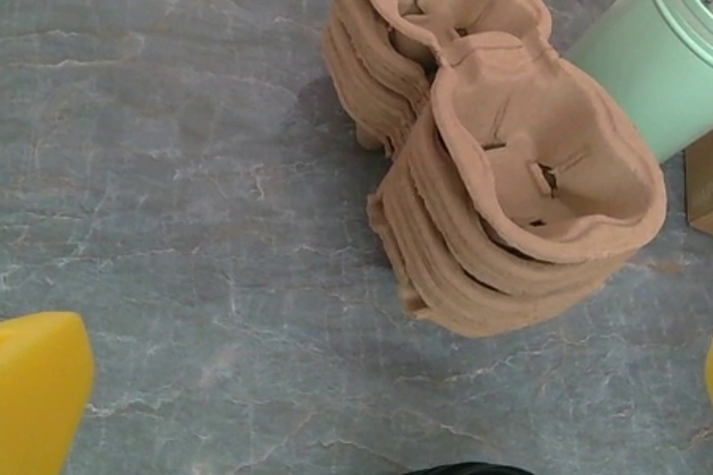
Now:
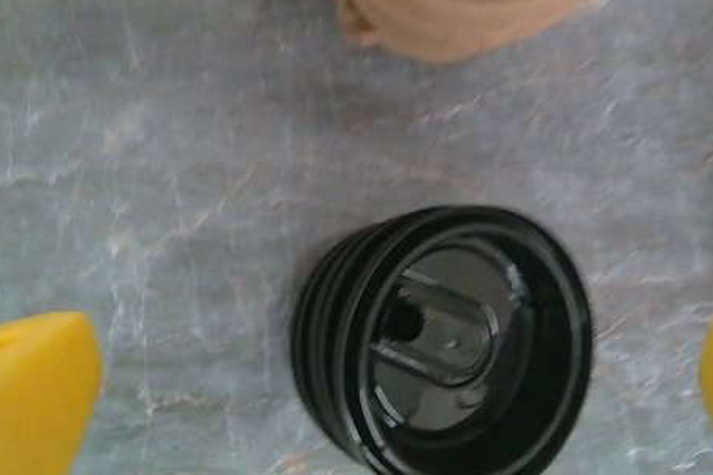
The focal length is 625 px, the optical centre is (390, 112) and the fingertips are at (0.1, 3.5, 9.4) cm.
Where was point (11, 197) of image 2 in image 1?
[124, 418]
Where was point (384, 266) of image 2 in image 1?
out of view
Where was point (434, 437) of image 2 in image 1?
out of view
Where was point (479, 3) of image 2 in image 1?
[509, 302]
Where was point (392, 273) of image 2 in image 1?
out of view
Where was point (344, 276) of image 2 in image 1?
out of view
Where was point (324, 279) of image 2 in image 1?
out of view
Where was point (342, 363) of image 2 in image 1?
out of view
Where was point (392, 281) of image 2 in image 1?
out of view
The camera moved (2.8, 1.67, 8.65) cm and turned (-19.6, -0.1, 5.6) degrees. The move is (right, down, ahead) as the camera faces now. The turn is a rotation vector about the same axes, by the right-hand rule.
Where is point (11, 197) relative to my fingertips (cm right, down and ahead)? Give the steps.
Same point in image 1: (124, 418)
Lens distortion: small
Without the rotation = (124, 418) rotated by (19.6, 0.1, -5.6) degrees = (170, 204)
Disparity in x = 170 - 11 = 159 px
Pixels from centre = 170 - 390 = -220 px
Depth = (focal length × move right - pixels from centre × move ahead) / disparity = (625 × 2.8 - (-220) × 8.65) / 159 = (1750 - (-1903)) / 159 = 3653 / 159 = 23.0 cm
Right of the camera ≈ -14.1 cm
Down from the camera ≈ 3.2 cm
From the fingertips = (right, down, depth) - fingertips = (-14.1, 3.2, 23.0) - (0.1, 3.5, 9.4) = (-14.2, -0.3, 13.6) cm
Would closing now pinch that exact spot? no
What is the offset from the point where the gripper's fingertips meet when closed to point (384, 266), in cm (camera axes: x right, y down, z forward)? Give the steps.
Same point in image 1: out of view, so can't triangulate
Depth ≈ 19.1 cm
Right of the camera = (x - centre x) × depth / focal length = (384 - 390) × 19.1 / 625 = -0.2 cm
Down from the camera = (y - centre y) × depth / focal length = (266 - 112) × 19.1 / 625 = 4.7 cm
From the fingertips = (right, down, depth) - fingertips = (-0.2, 4.7, 19.1) - (0.1, 3.5, 9.4) = (-0.3, 1.2, 9.7) cm
Would closing now pinch that exact spot? no
